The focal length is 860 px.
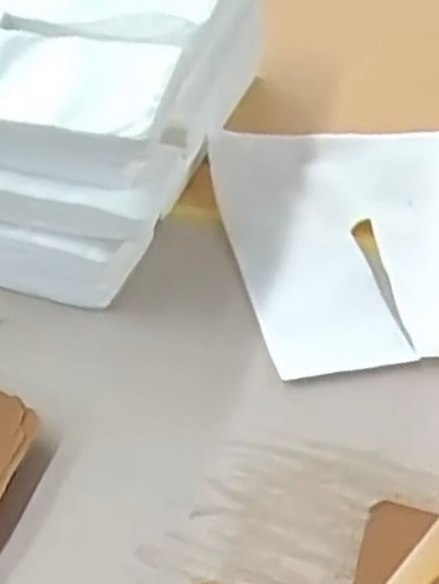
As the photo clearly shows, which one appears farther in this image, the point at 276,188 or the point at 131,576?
the point at 276,188

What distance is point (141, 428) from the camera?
0.349m

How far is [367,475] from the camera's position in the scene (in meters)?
0.335

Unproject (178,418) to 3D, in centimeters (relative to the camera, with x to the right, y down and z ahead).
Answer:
(-1.7, 5.2, 35.5)

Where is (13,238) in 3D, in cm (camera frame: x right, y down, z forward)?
(-9.2, -2.4, 38.3)

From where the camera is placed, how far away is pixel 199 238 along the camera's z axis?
0.441 meters

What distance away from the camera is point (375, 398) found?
1.183 feet

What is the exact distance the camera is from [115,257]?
14.79 inches

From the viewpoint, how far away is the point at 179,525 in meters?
0.316

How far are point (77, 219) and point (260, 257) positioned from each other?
9.9 centimetres

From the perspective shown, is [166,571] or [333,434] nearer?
[166,571]

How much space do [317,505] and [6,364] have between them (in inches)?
5.72

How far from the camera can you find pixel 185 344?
1.260ft

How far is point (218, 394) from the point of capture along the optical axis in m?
0.363

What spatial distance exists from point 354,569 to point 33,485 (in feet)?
0.400

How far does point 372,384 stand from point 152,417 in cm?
9.3

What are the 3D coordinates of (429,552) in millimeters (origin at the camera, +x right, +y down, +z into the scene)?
(65, 81, 269)

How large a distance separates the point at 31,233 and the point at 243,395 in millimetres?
117

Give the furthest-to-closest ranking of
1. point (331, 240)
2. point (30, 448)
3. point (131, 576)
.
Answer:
point (331, 240), point (30, 448), point (131, 576)

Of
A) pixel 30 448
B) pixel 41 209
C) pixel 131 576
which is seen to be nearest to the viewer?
pixel 131 576

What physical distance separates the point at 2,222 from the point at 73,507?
0.136 m

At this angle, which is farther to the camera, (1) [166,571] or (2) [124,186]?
(2) [124,186]

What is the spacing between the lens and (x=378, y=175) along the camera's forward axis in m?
0.461
